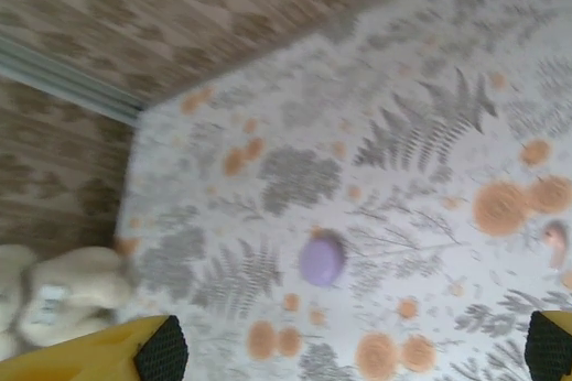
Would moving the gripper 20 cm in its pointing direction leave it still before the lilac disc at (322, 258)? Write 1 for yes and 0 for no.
1

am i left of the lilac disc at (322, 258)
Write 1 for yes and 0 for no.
0

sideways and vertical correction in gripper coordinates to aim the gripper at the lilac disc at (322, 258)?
2.8 cm to the left, then 19.1 cm down

